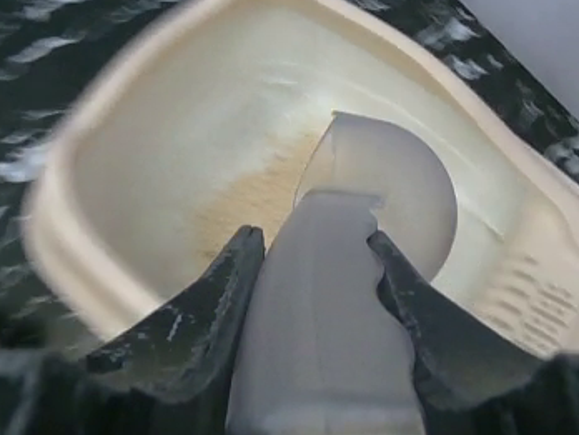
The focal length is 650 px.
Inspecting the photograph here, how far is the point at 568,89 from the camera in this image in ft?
1.821

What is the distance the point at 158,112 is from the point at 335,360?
0.447m

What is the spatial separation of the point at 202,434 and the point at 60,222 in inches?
12.67

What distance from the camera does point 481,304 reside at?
43.0cm

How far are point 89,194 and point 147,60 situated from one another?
0.114m

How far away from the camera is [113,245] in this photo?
1.654 feet

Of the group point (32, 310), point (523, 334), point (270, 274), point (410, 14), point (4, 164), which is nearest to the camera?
point (270, 274)

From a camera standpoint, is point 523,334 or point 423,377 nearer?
point 423,377

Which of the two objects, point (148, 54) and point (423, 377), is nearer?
point (423, 377)

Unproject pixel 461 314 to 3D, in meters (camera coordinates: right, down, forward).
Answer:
(0.025, 0.014, 0.095)

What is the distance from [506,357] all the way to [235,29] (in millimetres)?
457

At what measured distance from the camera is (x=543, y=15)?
1.733 ft

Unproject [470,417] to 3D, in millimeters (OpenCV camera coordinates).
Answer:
(14, 15, 50)

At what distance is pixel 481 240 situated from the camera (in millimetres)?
521

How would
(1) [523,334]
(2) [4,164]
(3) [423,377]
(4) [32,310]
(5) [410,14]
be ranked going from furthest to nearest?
(5) [410,14] → (2) [4,164] → (4) [32,310] → (1) [523,334] → (3) [423,377]

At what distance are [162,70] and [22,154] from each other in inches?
6.06

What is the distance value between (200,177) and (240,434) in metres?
0.461

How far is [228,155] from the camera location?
0.540 m

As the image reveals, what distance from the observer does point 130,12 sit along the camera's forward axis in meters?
0.585

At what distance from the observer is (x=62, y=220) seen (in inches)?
14.47

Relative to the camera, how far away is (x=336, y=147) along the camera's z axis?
16.9cm

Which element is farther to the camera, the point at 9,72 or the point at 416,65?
the point at 9,72

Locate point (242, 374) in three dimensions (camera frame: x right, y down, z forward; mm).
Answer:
(-6, 21, 92)
